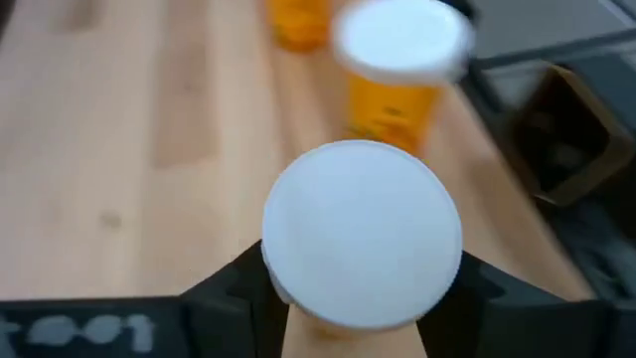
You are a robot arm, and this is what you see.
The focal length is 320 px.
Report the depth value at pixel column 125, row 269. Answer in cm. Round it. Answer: The camera is 14 cm from pixel column 125, row 269.
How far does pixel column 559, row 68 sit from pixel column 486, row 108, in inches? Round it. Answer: roughly 2 in
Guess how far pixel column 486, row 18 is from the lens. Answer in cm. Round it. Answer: The camera is 22 cm from pixel column 486, row 18.
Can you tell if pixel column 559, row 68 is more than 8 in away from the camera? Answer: No.
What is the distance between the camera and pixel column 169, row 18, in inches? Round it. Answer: About 10 in from the camera.
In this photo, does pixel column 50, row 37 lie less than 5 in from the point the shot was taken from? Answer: No.
